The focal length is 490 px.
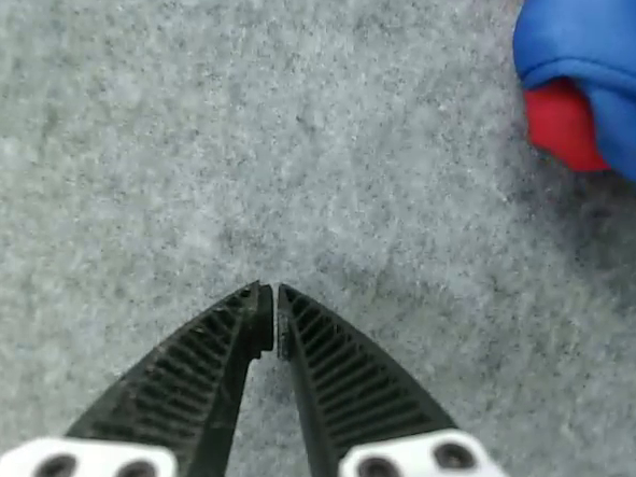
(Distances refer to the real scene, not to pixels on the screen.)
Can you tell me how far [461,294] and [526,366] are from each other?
2.8cm

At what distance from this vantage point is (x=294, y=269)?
0.460 feet

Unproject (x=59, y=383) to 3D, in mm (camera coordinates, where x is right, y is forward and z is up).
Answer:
(-70, 131, -39)

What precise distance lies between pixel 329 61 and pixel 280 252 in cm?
5.9

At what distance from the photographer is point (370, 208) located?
14.4cm

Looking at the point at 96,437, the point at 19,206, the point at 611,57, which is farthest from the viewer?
the point at 19,206

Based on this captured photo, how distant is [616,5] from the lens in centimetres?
10.6

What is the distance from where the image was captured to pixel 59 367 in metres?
0.132

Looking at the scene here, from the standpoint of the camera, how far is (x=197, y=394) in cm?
9.2

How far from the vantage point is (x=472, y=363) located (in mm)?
144

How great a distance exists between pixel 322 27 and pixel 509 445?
0.439 feet

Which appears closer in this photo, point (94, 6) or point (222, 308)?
point (222, 308)

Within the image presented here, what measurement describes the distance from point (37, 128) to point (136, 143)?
28 millimetres

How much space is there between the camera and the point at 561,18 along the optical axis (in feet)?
0.360

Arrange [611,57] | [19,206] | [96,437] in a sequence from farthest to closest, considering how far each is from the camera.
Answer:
1. [19,206]
2. [611,57]
3. [96,437]

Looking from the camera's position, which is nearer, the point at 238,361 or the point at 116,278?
the point at 238,361

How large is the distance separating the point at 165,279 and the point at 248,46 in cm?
7.2

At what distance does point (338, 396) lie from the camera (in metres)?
0.093

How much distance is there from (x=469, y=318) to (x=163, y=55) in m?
0.118

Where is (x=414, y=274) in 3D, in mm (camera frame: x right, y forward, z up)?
(28, 144, -10)

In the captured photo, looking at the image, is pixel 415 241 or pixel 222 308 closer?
pixel 222 308

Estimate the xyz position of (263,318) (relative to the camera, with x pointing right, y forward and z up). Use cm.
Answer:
(-1.4, 12.0, -2.0)

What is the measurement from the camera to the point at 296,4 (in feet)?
0.481
